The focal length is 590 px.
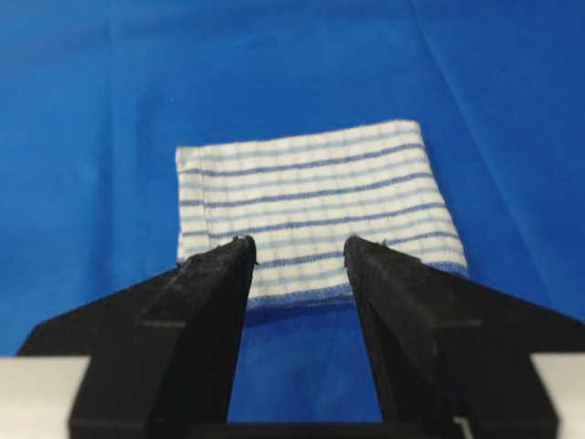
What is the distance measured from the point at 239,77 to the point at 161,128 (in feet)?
0.275

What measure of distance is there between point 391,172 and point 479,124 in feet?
0.321

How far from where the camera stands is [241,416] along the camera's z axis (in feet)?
1.080

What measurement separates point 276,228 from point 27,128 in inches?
8.94

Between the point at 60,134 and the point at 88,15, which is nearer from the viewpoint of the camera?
the point at 60,134

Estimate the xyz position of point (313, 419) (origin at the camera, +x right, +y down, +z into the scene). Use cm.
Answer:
(1.3, 10.5, 32.6)

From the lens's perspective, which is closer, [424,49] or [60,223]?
[60,223]

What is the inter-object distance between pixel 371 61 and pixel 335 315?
249 mm

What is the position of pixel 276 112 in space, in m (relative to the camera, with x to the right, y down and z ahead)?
(-0.010, -0.093, 0.474)

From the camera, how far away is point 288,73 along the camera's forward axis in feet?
1.652

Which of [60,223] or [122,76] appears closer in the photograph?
[60,223]

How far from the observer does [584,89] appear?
48.7 centimetres

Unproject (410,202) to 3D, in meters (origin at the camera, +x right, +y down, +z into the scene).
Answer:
(0.082, -0.017, 0.401)

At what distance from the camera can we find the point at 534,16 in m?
0.551

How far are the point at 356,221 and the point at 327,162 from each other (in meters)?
0.057

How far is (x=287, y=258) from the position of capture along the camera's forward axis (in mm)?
382

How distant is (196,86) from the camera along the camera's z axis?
0.494 meters

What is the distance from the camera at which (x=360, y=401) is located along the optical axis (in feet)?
1.089

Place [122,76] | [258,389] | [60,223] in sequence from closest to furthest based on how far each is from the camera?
[258,389] < [60,223] < [122,76]

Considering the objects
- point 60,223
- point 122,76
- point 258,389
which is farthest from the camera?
point 122,76

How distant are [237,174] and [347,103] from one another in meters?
0.117

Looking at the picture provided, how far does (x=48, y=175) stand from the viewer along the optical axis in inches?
17.32

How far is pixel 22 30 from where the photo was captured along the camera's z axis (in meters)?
0.552
